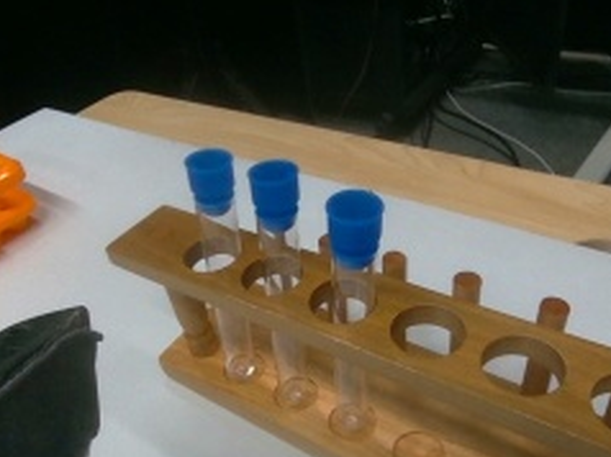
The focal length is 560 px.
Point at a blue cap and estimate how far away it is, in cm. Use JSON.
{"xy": [352, 206], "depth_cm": 15.6}
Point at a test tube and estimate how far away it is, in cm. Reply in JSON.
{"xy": [209, 173], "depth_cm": 18.5}
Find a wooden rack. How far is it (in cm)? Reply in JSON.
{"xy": [494, 450], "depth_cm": 21.6}
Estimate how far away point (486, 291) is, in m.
0.30
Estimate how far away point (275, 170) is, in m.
0.18
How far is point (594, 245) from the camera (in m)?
0.34
